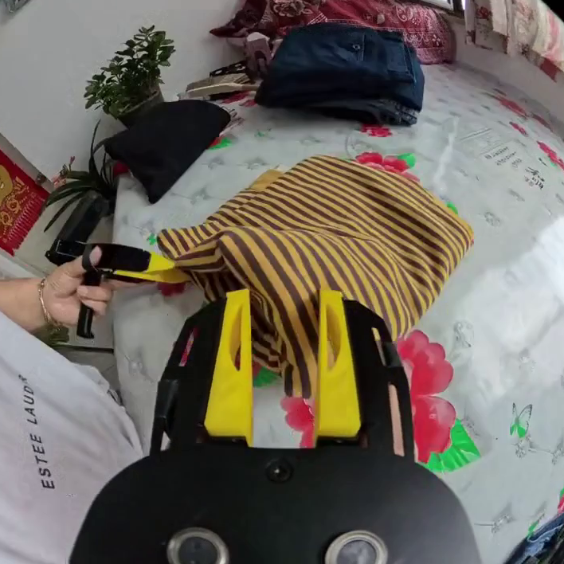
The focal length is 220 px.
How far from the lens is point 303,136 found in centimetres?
48.5

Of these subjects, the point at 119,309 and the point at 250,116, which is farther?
the point at 250,116

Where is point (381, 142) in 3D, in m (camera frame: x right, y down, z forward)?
(0.227, -0.318, 0.426)

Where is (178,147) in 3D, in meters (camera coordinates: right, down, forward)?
(-0.266, -0.358, 0.496)

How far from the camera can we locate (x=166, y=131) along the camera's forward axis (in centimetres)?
49.1

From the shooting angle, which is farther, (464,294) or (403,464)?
(464,294)

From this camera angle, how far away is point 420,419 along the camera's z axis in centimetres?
19.2

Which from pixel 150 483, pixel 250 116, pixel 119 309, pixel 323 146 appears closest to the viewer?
pixel 150 483

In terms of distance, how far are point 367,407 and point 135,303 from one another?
41.4 centimetres

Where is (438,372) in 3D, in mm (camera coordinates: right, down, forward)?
(187, 103, 214)

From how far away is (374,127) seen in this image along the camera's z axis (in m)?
0.458

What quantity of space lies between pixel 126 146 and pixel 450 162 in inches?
31.89

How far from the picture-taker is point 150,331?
0.314 meters

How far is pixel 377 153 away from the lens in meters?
0.410

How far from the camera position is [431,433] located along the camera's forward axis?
0.180 m

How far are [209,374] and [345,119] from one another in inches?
25.82

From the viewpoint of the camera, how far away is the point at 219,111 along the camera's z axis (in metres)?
0.530

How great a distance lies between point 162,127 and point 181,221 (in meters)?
0.337

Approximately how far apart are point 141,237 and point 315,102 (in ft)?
1.785

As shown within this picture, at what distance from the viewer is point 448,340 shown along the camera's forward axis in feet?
0.750

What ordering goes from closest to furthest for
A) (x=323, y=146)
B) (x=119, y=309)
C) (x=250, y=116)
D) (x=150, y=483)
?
(x=150, y=483)
(x=119, y=309)
(x=323, y=146)
(x=250, y=116)

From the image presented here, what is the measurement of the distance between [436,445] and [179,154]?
748 millimetres

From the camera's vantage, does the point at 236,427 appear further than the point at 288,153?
No
